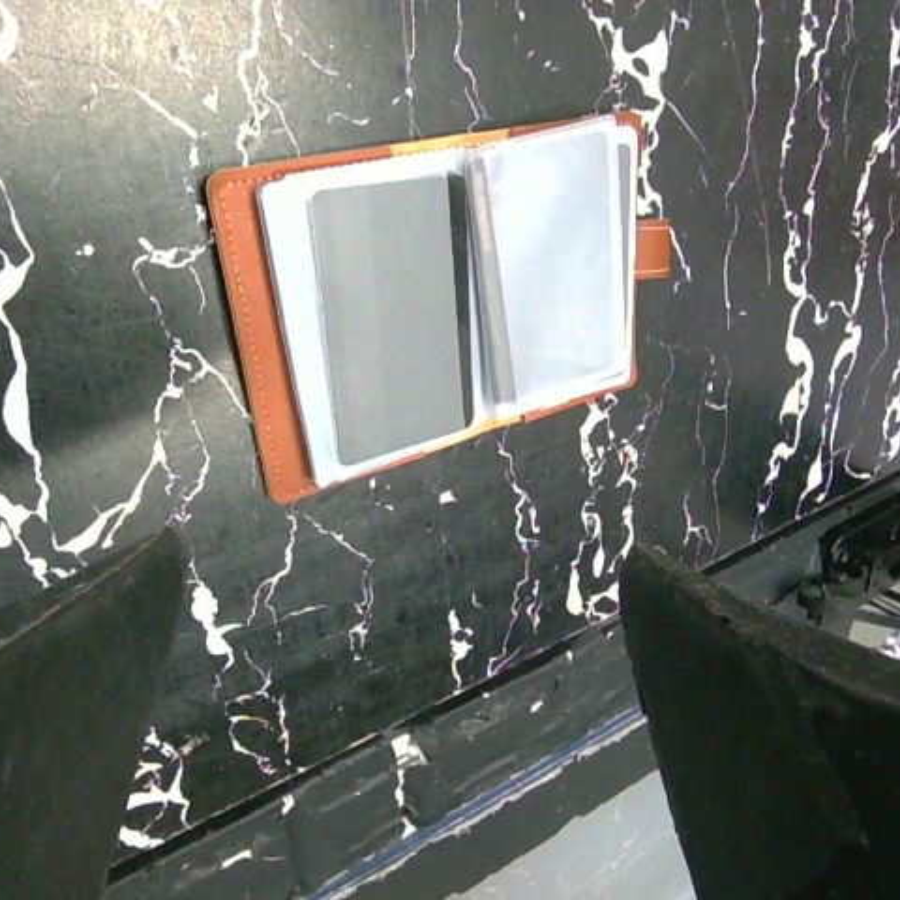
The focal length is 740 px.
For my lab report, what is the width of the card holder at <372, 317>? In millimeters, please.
The card holder at <372, 317>: about 99 millimeters.
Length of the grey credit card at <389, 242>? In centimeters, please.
Estimated 8.4 centimeters.
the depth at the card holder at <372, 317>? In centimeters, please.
Roughly 22.7 centimeters.
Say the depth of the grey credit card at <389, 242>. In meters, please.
About 0.222 meters.
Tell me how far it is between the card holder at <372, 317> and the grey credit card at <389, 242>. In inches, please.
Around 0.9 inches.
